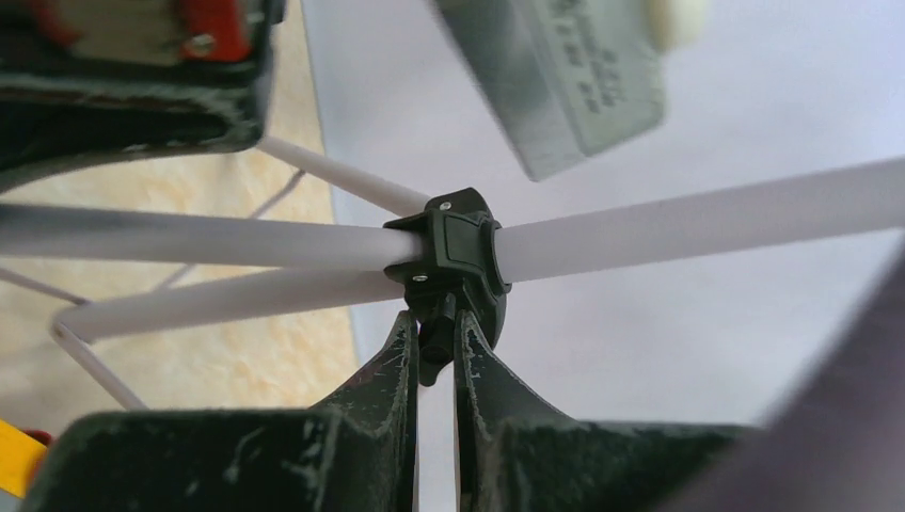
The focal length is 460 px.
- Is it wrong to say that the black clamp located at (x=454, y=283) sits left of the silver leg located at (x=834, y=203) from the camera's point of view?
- no
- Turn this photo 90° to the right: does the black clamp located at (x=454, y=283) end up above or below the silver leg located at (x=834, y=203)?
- above
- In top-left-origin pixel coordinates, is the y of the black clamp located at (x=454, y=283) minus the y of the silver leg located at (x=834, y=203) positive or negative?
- positive
